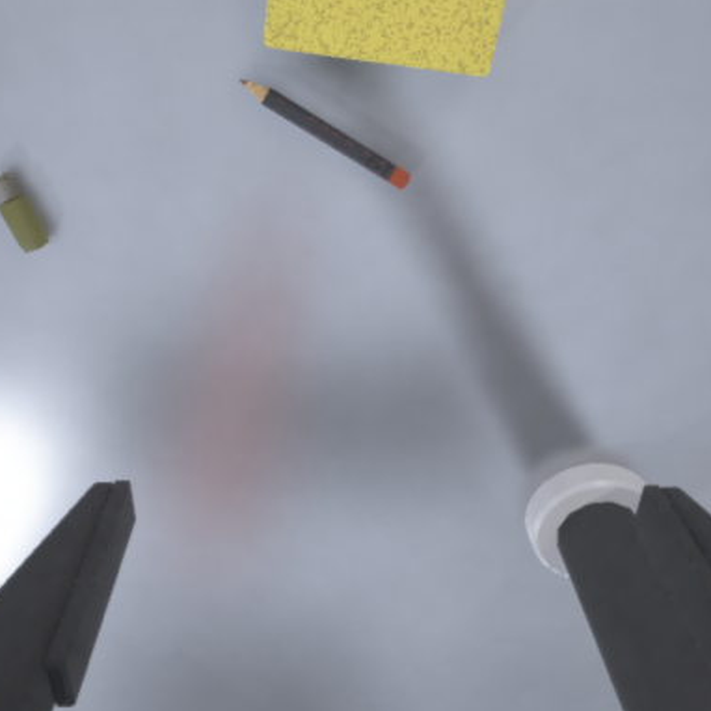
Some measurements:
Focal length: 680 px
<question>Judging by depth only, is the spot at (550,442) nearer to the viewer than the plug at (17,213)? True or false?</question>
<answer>false</answer>
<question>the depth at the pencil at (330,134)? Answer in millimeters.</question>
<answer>361 mm</answer>
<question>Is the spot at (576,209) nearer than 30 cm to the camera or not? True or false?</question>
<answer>false</answer>
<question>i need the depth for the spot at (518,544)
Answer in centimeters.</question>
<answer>52.7 cm</answer>
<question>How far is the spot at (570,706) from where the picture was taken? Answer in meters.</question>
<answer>0.620 m</answer>
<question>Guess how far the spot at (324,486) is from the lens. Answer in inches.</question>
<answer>19.4 in</answer>
